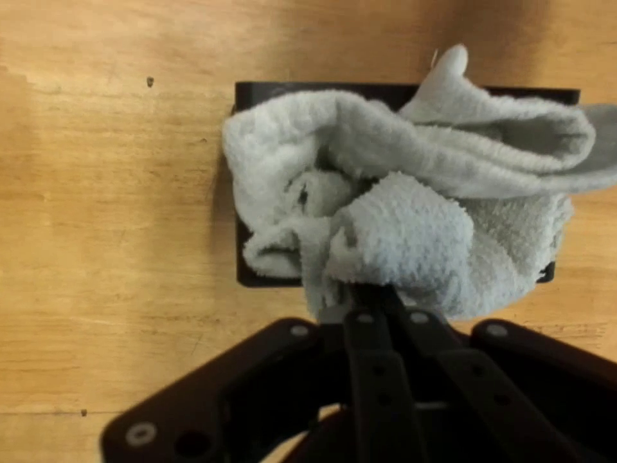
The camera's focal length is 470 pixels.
Of pixel <534, 235> and pixel <69, 126>, the one in front from the camera's view is pixel <534, 235>.
